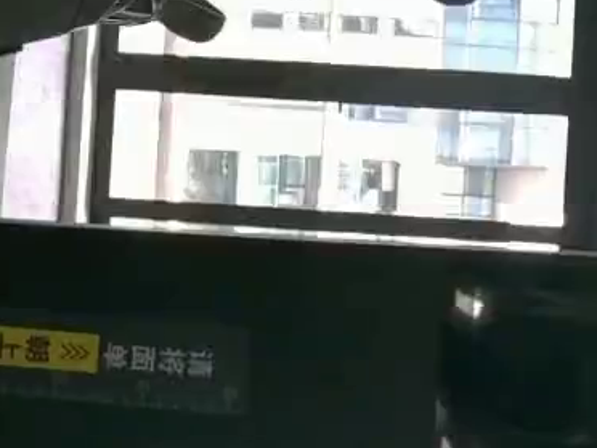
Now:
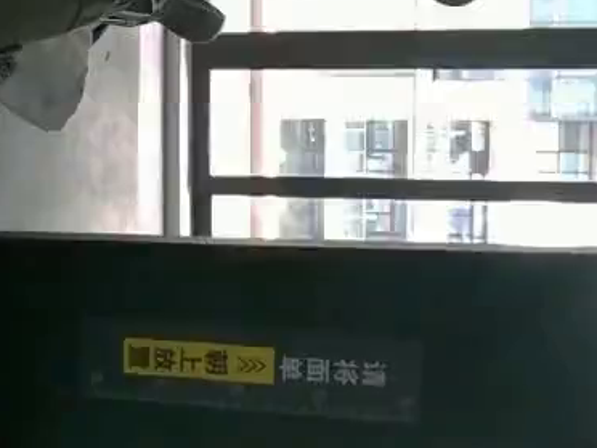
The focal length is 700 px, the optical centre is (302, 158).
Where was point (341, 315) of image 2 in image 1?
[170, 302]
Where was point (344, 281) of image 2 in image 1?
[175, 267]
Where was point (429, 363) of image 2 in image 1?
[256, 354]
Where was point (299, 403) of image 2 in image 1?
[121, 394]
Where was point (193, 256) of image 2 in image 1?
[21, 236]
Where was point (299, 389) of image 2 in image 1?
[122, 378]
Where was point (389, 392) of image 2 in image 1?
[214, 383]
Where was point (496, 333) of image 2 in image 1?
[324, 324]
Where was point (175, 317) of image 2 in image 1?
out of view
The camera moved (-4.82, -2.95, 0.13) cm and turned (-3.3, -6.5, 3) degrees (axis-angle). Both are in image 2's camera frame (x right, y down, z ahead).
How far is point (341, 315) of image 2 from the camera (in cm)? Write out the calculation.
Match in image 1: (170, 302)
Lens distortion: small
With the camera's turn undone = (170, 302) rotated by (3.3, 6.5, -3) degrees = (258, 263)
Disparity in x = 258 − 341 = -83 px
Pixels from centre = 258 − 302 = -44 px
Depth = (focal length × move right − pixels from centre × move ahead) ÷ disparity = (700 × (-4.82) − (-44) × 0.13) ÷ (-83) = (-3374 − (-5.72)) ÷ (-83) = -3368.28 ÷ (-83) = 40.6 cm
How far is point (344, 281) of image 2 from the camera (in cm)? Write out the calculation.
Match in image 1: (175, 267)
Lens distortion: small
With the camera's turn undone = (175, 267) rotated by (3.3, 6.5, -3) degrees = (261, 229)
Disparity in x = 261 − 344 = -83 px
Pixels from centre = 261 − 302 = -41 px
Depth = (focal length × move right − pixels from centre × move ahead) ÷ disparity = (700 × (-4.82) − (-41) × 0.13) ÷ (-83) = (-3374 − (-5.33)) ÷ (-83) = -3368.67 ÷ (-83) = 40.6 cm
